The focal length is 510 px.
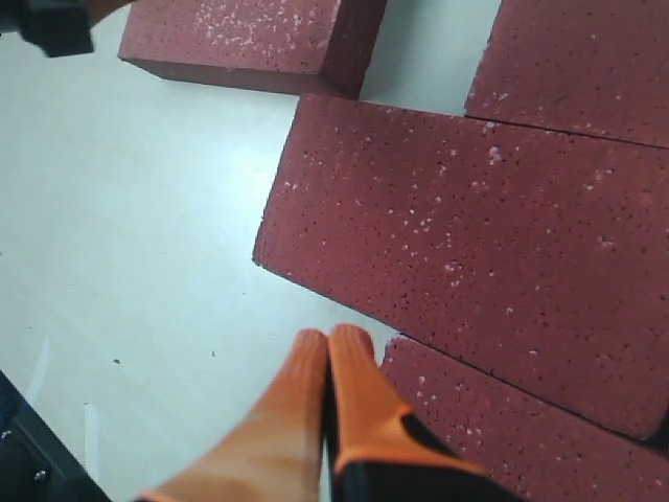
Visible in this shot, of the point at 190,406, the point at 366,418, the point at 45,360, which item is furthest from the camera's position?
the point at 45,360

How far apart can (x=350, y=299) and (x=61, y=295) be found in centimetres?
38.9

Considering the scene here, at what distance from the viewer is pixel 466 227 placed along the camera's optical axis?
10.22 inches

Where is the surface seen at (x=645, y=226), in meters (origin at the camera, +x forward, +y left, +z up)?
(0.217, -0.131, 0.001)

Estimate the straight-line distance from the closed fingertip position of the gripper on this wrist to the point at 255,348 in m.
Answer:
0.281

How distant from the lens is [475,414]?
242mm

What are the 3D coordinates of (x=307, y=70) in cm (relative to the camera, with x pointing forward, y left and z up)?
(33.4, 1.6, 10.3)

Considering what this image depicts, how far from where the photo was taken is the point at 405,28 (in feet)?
1.168

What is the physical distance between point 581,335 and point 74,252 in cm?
49.2

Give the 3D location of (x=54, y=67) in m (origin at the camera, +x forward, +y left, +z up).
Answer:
(0.621, 0.332, 0.193)

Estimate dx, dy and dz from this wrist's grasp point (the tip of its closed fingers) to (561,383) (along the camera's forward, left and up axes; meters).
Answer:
(0.105, -0.100, -0.035)

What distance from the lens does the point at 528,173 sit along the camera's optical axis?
24.7 centimetres

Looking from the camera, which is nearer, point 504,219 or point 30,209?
point 504,219

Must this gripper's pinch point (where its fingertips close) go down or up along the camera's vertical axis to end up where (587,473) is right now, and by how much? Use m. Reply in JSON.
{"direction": "down", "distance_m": 0.068}

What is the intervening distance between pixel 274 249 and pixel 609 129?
0.643ft

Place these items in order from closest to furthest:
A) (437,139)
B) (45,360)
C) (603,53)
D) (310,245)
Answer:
1. (603,53)
2. (437,139)
3. (310,245)
4. (45,360)

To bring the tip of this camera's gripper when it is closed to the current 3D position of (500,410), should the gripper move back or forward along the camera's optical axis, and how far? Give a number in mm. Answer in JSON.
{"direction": "forward", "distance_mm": 116}

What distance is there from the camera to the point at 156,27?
43.6cm

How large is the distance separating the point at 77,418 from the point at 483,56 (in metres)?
0.476

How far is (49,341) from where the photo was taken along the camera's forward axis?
1.777 feet

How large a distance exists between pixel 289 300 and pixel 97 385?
0.236 meters

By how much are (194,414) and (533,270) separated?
0.295m

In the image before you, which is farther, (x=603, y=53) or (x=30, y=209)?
(x=30, y=209)

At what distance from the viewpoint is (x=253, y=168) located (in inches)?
16.51

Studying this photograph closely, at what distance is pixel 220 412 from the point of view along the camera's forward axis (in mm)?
398

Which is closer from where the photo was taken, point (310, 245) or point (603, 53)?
point (603, 53)

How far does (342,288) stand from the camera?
0.967ft
